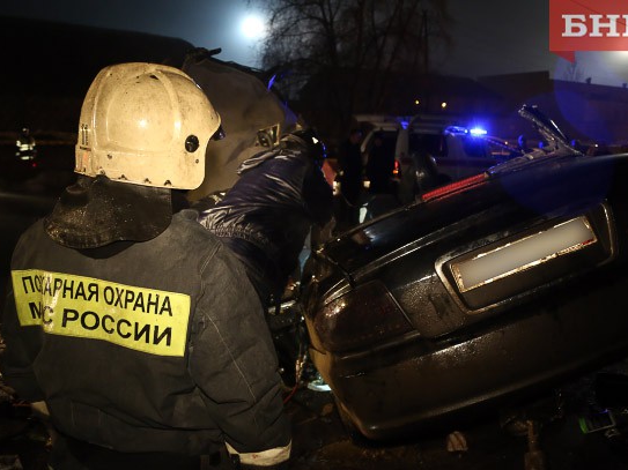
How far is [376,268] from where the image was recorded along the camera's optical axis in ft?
8.24

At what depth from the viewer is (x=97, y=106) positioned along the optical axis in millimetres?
1935

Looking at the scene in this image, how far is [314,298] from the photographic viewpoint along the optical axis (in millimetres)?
2691

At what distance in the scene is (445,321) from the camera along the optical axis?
2.39 m

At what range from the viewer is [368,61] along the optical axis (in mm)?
27226

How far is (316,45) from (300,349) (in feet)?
84.0

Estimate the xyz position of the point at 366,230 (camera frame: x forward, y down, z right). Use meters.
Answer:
(3.19, -0.02, 0.28)

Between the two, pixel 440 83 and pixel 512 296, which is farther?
pixel 440 83

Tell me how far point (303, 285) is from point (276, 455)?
1.55 metres

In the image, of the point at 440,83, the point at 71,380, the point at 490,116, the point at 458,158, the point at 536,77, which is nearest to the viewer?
the point at 71,380

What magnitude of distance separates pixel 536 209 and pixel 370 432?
1.17m

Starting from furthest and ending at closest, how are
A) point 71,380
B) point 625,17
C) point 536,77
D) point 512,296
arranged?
point 536,77 > point 625,17 > point 512,296 > point 71,380

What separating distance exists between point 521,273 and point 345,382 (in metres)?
0.86

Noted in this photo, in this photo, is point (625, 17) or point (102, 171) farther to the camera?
point (625, 17)

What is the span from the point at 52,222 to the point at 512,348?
5.81 ft

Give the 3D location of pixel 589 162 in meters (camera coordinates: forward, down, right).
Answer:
(2.76, -0.34, 1.28)

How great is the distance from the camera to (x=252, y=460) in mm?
1808

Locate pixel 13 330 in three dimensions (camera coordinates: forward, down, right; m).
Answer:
(2.03, 0.33, -1.04)

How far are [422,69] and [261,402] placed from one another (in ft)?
91.4

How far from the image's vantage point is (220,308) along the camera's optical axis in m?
1.73

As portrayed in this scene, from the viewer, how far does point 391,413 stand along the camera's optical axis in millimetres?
2454

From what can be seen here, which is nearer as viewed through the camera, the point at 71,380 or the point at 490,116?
the point at 71,380

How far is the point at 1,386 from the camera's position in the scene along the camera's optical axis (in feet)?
15.4
